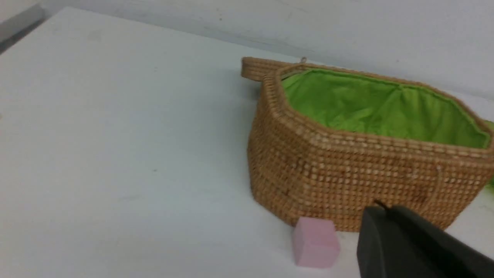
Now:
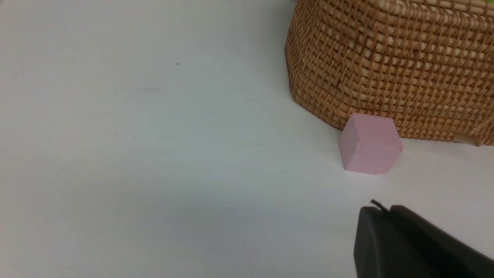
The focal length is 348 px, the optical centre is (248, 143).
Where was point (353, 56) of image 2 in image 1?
[296, 174]
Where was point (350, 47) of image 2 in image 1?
[293, 167]
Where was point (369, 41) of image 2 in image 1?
[306, 164]
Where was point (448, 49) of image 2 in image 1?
[368, 170]
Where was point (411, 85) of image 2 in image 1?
[344, 195]
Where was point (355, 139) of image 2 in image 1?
[301, 242]
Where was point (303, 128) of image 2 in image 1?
[261, 227]
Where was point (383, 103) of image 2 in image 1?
[325, 207]
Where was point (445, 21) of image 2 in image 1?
[362, 152]
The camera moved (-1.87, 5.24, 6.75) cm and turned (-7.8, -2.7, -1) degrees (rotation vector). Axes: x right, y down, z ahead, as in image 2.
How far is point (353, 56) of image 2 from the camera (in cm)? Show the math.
Match in image 1: (296, 174)
Lens distortion: small
With the camera's turn undone = (296, 174) rotated by (7.8, 2.7, 1) degrees = (313, 128)
Parallax in y = 128 - 56 = 72 px
Pixels from centre = 128 - 143 = -15 px
Depth = (focal length * move down - pixels from centre * move ahead) / parallax = (348 * 5.24 - (-15) * 6.75) / 72 = (1823.52 - (-101.25)) / 72 = 1924.77 / 72 = 26.7 cm
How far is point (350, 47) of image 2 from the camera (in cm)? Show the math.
Match in image 1: (293, 167)
Lens distortion: small
With the camera's turn undone = (293, 167) rotated by (7.8, 2.7, 1) degrees = (310, 120)
Parallax in y = 120 - 47 = 73 px
Pixels from centre = 120 - 143 = -23 px
Depth = (focal length * move down - pixels from centre * move ahead) / parallax = (348 * 5.24 - (-23) * 6.75) / 73 = (1823.52 - (-155.25)) / 73 = 1978.77 / 73 = 27.1 cm
